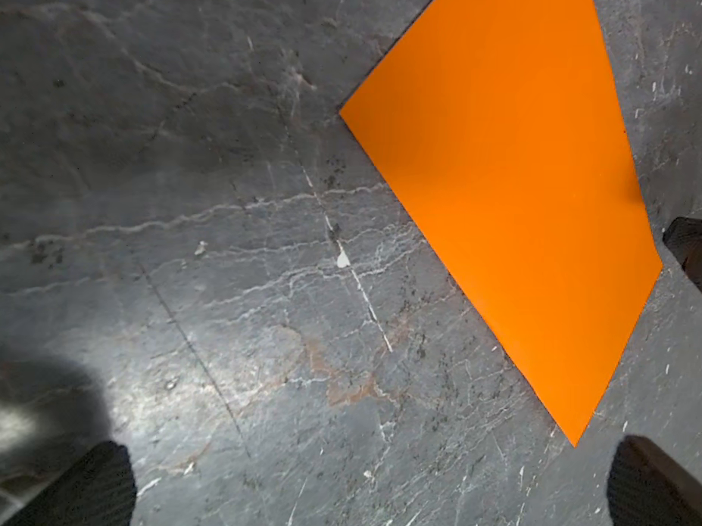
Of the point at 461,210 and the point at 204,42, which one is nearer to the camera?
the point at 204,42

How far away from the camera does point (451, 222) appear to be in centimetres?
15.0

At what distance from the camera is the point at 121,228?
96mm

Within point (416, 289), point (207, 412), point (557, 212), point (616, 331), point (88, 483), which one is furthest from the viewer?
point (616, 331)

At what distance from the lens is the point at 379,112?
121mm

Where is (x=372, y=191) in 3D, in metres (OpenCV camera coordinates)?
(0.006, -0.018, 0.128)

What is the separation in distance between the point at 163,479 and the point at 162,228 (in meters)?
0.053

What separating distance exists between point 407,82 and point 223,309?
67 mm

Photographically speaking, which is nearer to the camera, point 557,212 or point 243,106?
point 243,106

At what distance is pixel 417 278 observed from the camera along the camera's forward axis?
0.149 m

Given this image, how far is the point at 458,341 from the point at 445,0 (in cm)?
9.9

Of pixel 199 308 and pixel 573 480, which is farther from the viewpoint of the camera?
pixel 573 480

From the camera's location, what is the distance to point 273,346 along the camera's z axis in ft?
0.412

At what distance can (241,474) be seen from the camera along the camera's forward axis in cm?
13.3

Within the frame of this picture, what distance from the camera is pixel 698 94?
9.14 inches

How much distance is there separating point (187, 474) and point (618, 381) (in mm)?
229

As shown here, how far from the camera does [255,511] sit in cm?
13.9

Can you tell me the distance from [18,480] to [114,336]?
28mm

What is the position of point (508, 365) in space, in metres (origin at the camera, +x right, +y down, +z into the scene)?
(0.060, 0.035, 0.195)

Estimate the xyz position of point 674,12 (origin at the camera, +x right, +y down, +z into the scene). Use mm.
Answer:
(136, -98, 195)

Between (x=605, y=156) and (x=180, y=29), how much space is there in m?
0.169

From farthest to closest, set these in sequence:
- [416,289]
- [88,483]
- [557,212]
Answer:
[557,212], [416,289], [88,483]

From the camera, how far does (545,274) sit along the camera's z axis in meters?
0.192
